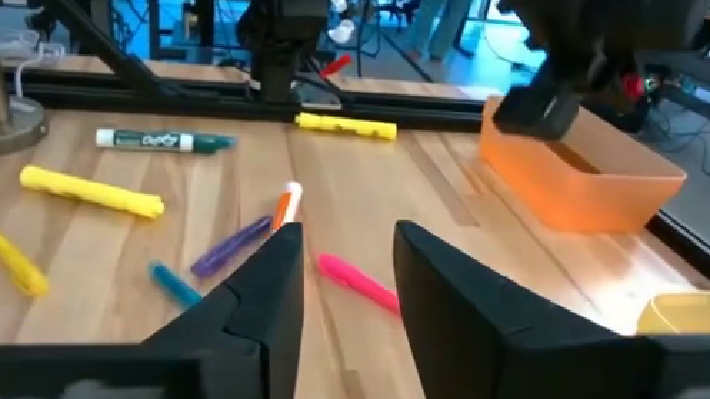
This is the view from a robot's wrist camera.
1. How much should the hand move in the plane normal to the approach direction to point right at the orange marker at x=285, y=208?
3.5 cm to the left, 11.3 cm down
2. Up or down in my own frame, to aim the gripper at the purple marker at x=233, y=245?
down
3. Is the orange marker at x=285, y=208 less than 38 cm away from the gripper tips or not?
yes
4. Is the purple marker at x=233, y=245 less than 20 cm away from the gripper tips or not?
no
